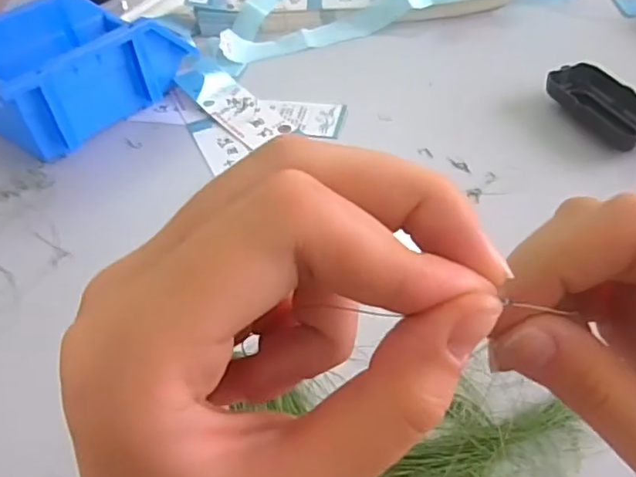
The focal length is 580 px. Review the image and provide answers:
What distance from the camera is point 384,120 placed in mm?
532

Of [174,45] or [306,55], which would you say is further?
[306,55]

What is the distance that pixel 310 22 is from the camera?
651 millimetres

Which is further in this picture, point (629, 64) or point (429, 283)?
point (629, 64)

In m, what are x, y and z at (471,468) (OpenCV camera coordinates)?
(0.081, 0.121, 0.294)

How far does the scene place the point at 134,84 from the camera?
542mm

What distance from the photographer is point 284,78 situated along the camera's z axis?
1.897 feet

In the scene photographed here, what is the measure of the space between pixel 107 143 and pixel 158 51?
0.308ft

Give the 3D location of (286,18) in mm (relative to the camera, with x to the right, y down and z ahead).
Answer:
(-32, -239, 647)

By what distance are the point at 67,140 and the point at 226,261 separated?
46.2 cm

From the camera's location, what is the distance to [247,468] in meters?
0.108

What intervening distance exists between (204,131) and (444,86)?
0.748 ft

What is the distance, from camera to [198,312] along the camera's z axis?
0.307 ft

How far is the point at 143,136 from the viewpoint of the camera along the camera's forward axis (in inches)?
20.96

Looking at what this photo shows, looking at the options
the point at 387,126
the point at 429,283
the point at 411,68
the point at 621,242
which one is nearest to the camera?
the point at 429,283

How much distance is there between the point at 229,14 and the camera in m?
0.654

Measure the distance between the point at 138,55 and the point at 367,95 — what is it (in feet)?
0.674

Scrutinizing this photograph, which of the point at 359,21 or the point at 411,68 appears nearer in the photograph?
the point at 411,68

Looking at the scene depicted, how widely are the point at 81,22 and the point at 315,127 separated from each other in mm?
254

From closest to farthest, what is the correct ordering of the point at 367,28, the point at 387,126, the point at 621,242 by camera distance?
the point at 621,242 < the point at 387,126 < the point at 367,28

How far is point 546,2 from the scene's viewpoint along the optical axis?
2.143 ft

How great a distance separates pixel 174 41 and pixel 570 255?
0.493m

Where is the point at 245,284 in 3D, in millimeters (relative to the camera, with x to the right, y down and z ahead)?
(-12, 8, 95)
